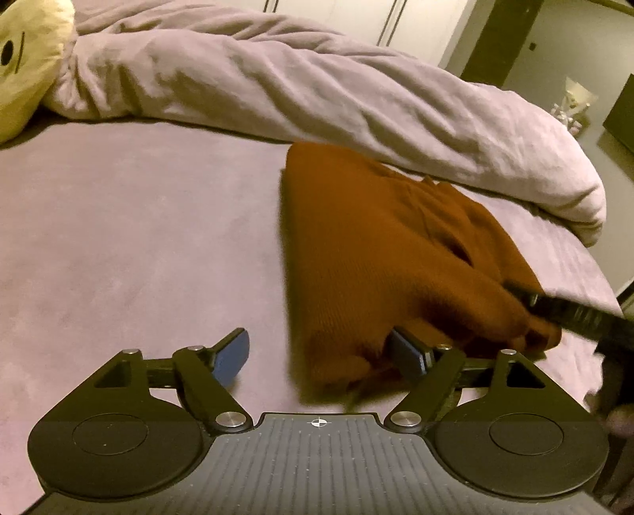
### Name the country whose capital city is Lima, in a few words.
Peru, in South America

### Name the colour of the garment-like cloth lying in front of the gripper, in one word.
Brown

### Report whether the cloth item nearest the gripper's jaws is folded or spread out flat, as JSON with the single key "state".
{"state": "folded"}

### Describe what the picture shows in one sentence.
A two-jawed gripper faces a folded brown cloth item on a bed with a pale pinkish cover, with a bunched-up duvet behind it and part of a yellow plush toy at the left.

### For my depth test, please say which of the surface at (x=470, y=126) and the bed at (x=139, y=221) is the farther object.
the surface at (x=470, y=126)

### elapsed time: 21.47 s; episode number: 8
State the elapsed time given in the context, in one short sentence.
The elapsed time is 21.47 s.

